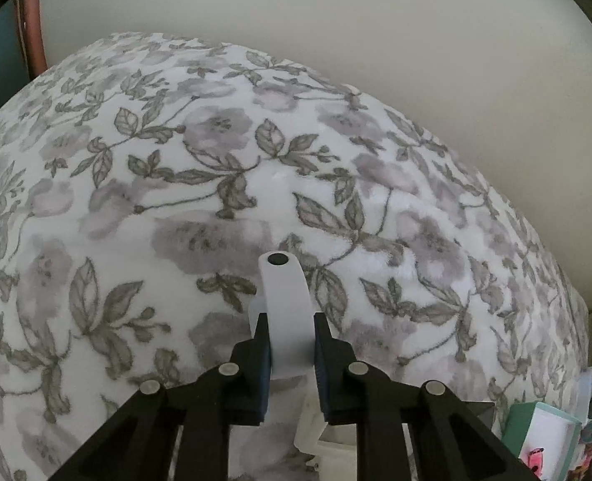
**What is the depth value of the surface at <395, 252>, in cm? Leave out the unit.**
17.7

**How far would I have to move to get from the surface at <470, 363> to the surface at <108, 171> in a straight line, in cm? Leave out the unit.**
32.9

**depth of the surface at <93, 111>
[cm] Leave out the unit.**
18.9

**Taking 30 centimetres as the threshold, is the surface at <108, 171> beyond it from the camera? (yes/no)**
No.

